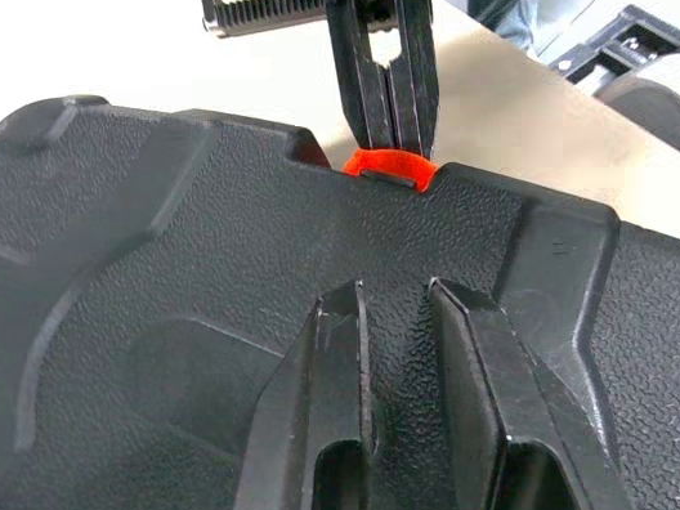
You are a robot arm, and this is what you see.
how far away is the spot at (545, 226) from the spot at (162, 122)
[A] 112 mm
[B] 367 mm
[C] 202 mm
A

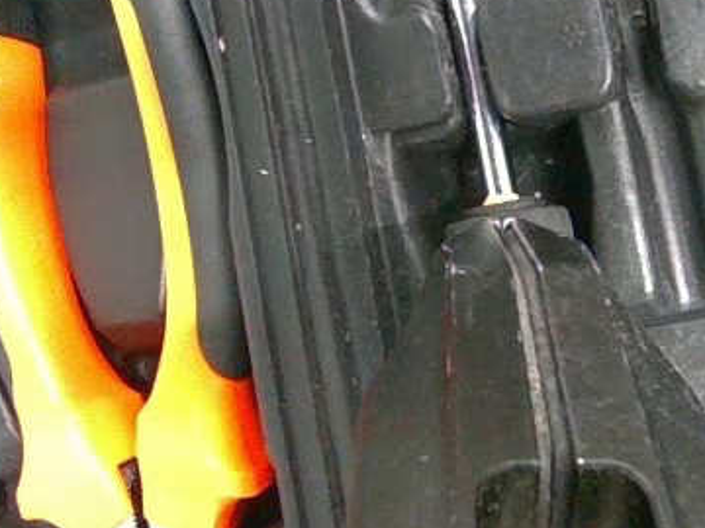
how far away is the spot at (647, 36) from the spot at (678, 126)
13 mm

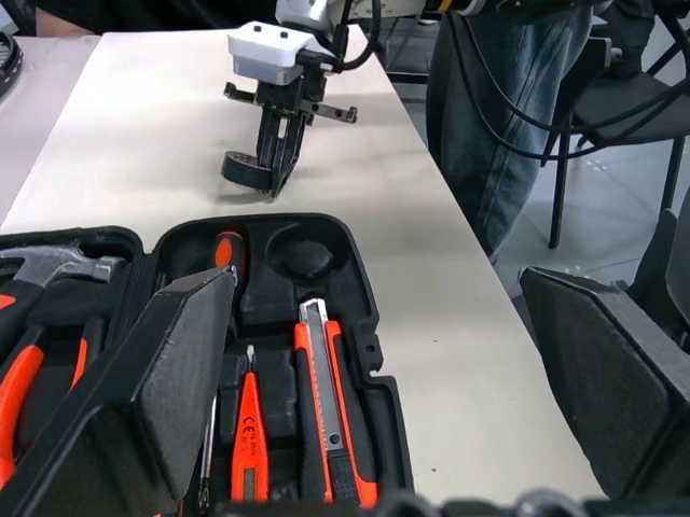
how far away is the spot at (288, 226) from the spot at (135, 152)
[A] 120 mm
[B] 199 mm
B

